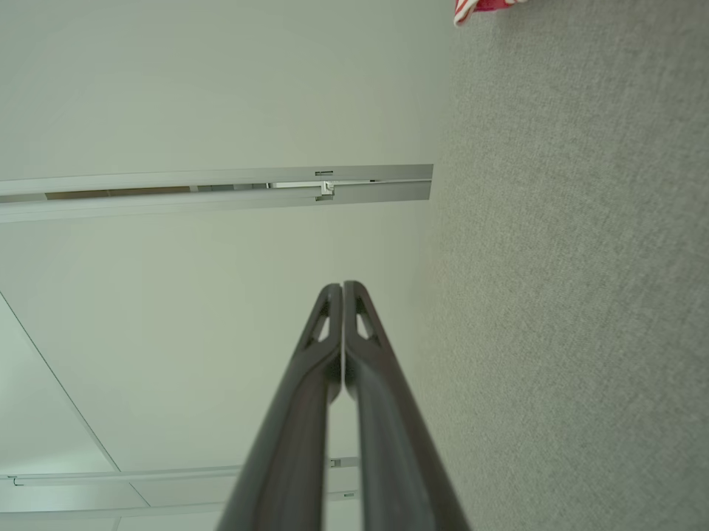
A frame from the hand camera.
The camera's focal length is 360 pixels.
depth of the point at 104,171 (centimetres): 66.0
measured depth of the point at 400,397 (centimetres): 6.7
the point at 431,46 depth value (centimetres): 60.9
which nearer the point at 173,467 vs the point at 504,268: point at 504,268
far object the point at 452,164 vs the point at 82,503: point at 82,503
